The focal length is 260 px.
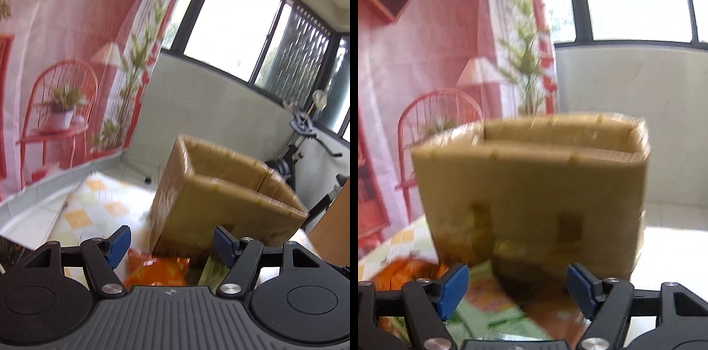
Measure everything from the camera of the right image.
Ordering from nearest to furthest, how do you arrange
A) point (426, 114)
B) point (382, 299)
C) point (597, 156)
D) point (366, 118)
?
1. point (382, 299)
2. point (597, 156)
3. point (366, 118)
4. point (426, 114)

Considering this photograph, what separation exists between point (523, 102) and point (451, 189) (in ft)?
3.554

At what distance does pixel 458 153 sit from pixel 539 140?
19.6cm

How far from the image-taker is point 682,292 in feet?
0.243

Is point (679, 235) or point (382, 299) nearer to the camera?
point (382, 299)

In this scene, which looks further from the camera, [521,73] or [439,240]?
[521,73]

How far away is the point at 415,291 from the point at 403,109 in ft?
3.418

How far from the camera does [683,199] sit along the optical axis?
1.575 m

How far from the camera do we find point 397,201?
1.001 metres

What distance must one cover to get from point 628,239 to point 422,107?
99.0 centimetres

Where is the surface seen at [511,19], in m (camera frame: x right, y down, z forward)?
(-0.094, -0.789, 1.188)

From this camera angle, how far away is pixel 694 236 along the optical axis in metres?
0.457

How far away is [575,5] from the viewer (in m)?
1.546

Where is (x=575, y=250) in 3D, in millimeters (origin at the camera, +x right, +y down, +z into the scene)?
(47, 82, 285)

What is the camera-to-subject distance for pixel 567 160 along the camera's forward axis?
254 millimetres

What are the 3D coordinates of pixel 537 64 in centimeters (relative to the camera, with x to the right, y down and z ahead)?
(3.2, -58.9, 134.7)

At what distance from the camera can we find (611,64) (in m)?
1.488

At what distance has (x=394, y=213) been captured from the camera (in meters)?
0.998

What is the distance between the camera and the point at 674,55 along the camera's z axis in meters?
1.309

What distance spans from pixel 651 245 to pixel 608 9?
1.645 metres

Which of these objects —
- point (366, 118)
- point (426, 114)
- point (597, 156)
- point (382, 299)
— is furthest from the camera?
point (426, 114)

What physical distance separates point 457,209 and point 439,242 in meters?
0.082

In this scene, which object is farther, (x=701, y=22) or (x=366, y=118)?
(x=701, y=22)
